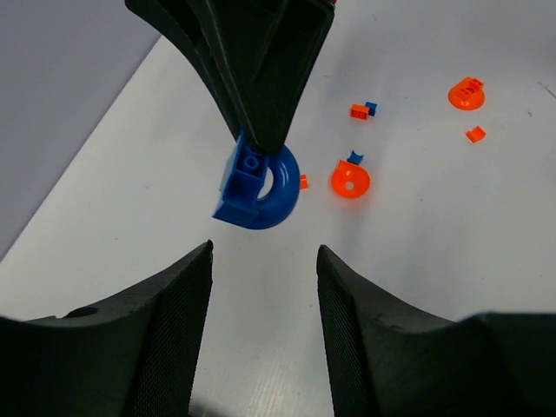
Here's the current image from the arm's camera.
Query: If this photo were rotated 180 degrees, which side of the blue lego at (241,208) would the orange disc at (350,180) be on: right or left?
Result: left
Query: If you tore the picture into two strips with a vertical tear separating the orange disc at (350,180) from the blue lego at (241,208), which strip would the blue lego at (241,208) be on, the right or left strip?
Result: left
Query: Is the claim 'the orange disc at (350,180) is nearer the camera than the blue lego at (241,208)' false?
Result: yes
